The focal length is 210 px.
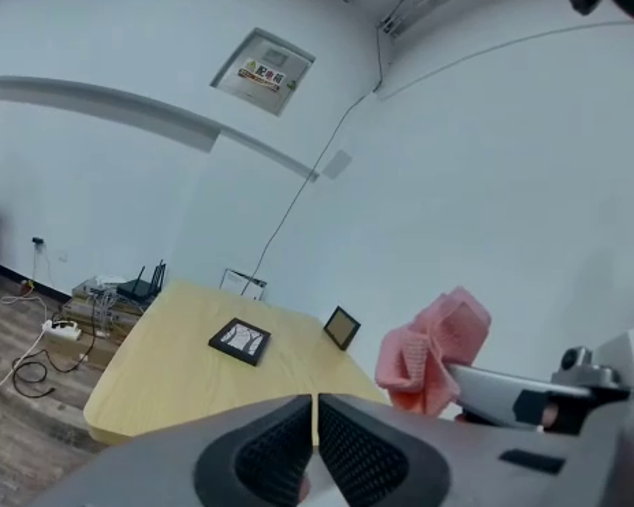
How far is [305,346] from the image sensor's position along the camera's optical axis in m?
0.562

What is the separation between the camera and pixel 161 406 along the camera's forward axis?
0.610 feet

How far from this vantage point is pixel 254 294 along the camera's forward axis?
1211mm

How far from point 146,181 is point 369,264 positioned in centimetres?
135.0

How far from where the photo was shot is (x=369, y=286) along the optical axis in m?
0.690

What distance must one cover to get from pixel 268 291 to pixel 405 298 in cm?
100.4

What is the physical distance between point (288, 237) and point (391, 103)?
1009 millimetres

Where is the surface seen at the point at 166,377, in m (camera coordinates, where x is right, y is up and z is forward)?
(-0.235, -0.184, 0.236)

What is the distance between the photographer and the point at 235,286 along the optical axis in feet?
4.052

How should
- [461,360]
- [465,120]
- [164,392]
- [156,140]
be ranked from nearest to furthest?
[461,360] < [164,392] < [465,120] < [156,140]

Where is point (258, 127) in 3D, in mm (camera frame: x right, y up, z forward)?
(-329, 746, 1125)

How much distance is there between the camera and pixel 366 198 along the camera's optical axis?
2.959 ft

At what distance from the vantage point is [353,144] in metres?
1.292

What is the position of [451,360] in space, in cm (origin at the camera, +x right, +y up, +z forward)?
(9.7, -7.2, 11.9)

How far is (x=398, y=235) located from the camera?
26.18 inches

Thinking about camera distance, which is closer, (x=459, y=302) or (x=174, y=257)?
(x=459, y=302)

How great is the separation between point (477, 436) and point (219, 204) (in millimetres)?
1339

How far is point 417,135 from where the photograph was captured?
0.761 m

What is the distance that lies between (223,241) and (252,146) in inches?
23.46

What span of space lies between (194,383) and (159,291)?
1.071 meters

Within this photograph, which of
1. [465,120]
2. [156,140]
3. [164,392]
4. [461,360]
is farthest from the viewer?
[156,140]

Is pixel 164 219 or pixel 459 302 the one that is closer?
pixel 459 302

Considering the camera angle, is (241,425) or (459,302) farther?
(459,302)
